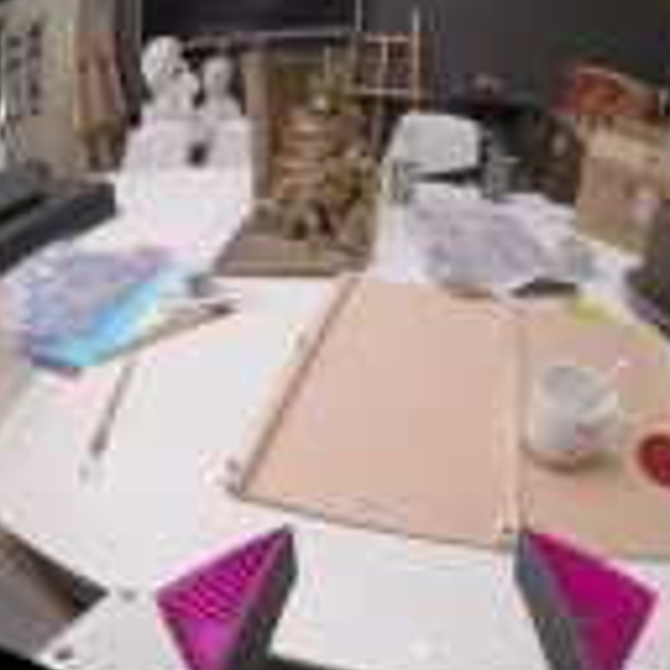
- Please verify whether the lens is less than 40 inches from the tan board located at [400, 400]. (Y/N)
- Y
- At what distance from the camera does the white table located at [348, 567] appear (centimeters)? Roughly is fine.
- 37 centimeters
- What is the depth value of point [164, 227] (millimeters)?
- 1021 millimeters
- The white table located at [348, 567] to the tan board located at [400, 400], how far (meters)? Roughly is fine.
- 0.23 meters
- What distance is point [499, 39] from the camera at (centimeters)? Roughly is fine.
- 206 centimeters
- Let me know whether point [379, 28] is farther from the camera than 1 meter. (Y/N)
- Y
